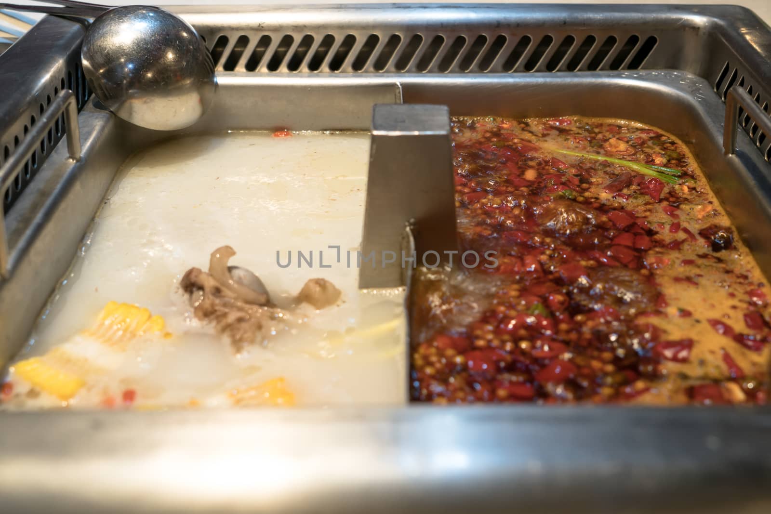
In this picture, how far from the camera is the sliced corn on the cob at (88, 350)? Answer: Around 45.8cm.
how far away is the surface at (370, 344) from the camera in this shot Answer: 46.7cm or so.
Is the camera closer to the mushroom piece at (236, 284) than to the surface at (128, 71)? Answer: yep
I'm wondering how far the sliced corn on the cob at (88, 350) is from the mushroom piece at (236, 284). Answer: roughly 7.6cm
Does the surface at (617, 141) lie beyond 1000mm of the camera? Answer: nope
